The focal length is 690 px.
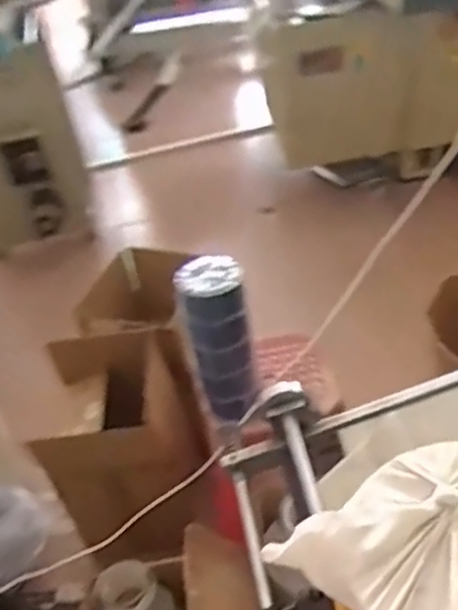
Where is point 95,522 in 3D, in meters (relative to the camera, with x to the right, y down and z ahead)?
(-0.291, 0.478, 1.490)

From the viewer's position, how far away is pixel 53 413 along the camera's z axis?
1.556 m

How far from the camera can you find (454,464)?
17.44 inches

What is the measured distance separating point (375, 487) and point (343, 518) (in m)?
0.032

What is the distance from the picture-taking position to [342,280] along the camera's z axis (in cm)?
262.4

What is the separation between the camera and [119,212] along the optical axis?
2.675 metres

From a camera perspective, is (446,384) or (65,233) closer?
(446,384)

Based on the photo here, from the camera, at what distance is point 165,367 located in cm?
147.5

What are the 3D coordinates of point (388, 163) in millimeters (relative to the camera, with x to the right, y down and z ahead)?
(595, -519, 2583)

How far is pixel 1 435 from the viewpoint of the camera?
1558mm

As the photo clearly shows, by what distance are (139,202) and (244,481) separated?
2.331 meters

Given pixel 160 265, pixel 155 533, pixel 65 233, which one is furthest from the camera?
pixel 65 233

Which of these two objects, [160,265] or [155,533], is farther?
[160,265]

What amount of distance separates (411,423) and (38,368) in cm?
110.5

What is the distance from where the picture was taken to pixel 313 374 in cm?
143.5

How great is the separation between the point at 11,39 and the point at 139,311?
3.306ft

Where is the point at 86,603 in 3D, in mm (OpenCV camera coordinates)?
(-265, 558, 1252)

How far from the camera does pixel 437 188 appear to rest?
235.6 cm

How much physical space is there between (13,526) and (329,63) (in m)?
1.654

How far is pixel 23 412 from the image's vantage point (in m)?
1.550

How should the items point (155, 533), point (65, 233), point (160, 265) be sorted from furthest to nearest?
point (65, 233) → point (160, 265) → point (155, 533)

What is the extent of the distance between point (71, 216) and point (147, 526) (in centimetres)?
120.1

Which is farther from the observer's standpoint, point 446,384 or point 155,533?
point 155,533
